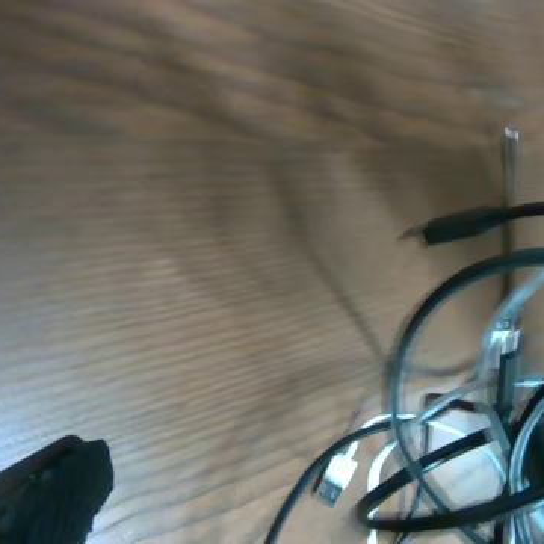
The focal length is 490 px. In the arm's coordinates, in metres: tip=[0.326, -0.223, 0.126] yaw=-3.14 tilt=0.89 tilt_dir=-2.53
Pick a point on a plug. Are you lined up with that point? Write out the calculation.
Plug: at (342, 466)
Going straight down, the gripper lands at: (88, 360)
Offset right in the picture ≈ 0.140 m
Offset up in the picture ≈ -0.077 m
Picture right, in the arm's axes = (cos(yaw), sin(yaw)) = (cos(-3.14), sin(-3.14)) = (-1.000, -0.002)
Picture up, in the arm's axes = (-sin(yaw), cos(yaw)) = (0.002, -1.000)
Move = offset right * picture right + offset up * picture up = 0.140 * (-1.000, -0.002) + (-0.077) * (0.002, -1.000) = (-0.140, 0.077) m
Target = tip + move = (0.326, -0.223) + (-0.140, 0.077) = (0.186, -0.146) m
Length of the move = sqrt((-0.140)^2 + 0.077^2) = 0.160 m
Lined up (within 0.02 m)? 0.160 >= 0.02, so no
